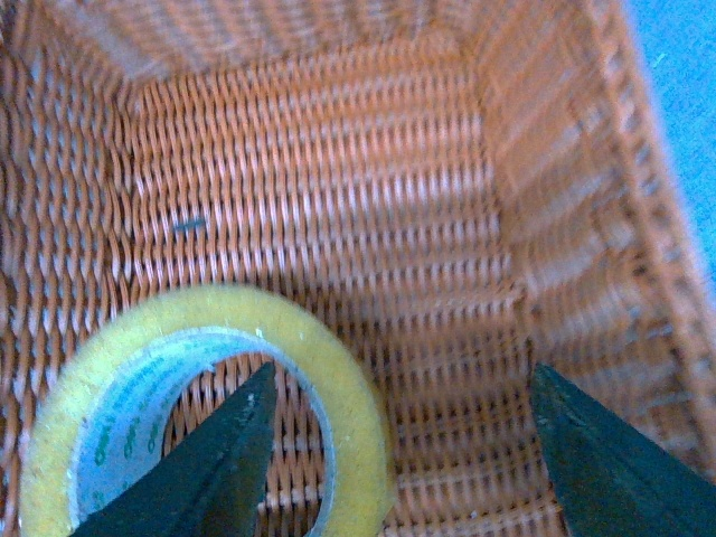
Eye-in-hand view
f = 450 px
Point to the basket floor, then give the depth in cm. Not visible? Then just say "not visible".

[370, 212], 19.7 cm

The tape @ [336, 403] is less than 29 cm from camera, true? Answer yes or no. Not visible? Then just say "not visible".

yes

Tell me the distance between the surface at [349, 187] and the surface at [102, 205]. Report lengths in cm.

11.0

